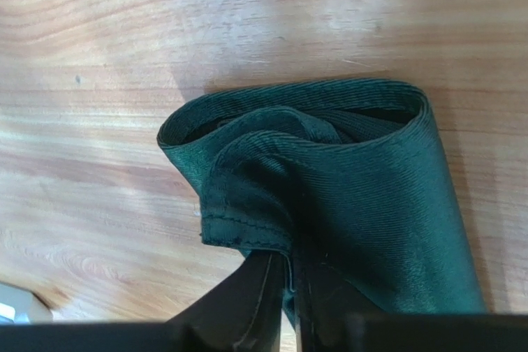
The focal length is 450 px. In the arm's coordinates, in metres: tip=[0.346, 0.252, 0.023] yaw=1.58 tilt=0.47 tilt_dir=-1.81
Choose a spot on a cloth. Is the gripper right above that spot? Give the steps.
Cloth: at (309, 158)
Going straight down, the gripper lands at: (298, 222)
Gap right in the image ≈ 0.011 m
Gap up in the image ≈ 0.046 m
Image right, in the arm's axes = (cos(yaw), sin(yaw)) = (cos(1.58), sin(1.58)) = (-0.009, 1.000)
Image up, in the arm's axes = (-sin(yaw), cos(yaw)) = (-1.000, -0.009)
Move = gap right × image right + gap up × image up = 0.011 × (-0.009, 1.000) + 0.046 × (-1.000, -0.009) = (-0.046, 0.011) m
Target = tip + move = (0.346, 0.252) + (-0.046, 0.011) = (0.300, 0.263) m
Distance to move = √((-0.046)² + 0.011²) = 0.047 m
Lined up (within 0.02 m)? 0.047 ≥ 0.02, so no
